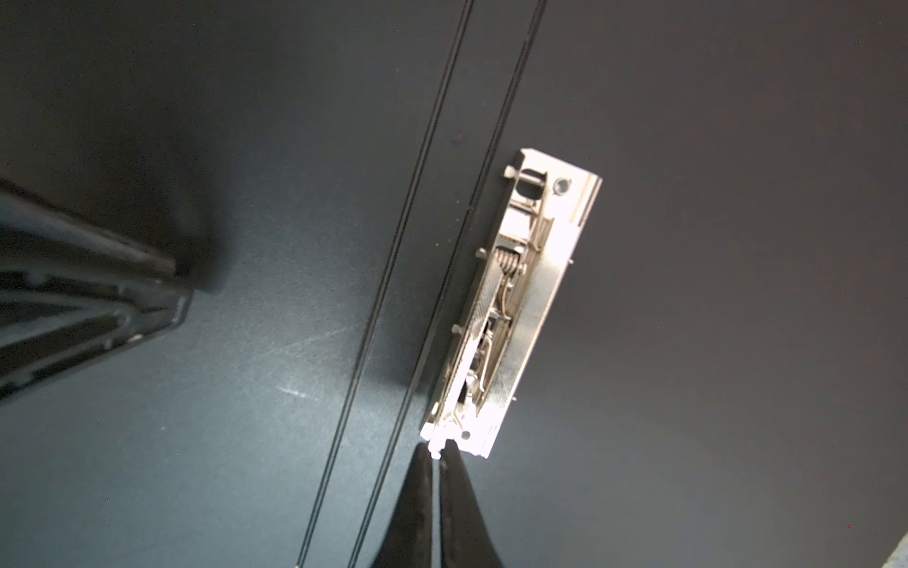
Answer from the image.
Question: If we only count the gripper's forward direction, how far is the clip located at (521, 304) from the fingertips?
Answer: 3 centimeters

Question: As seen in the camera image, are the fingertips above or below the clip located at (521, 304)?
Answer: Below

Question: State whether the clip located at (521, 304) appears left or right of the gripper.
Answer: Right

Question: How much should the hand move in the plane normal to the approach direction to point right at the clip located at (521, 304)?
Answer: 3 centimeters to the right, 3 centimeters up

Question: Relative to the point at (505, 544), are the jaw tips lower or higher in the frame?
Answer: Higher

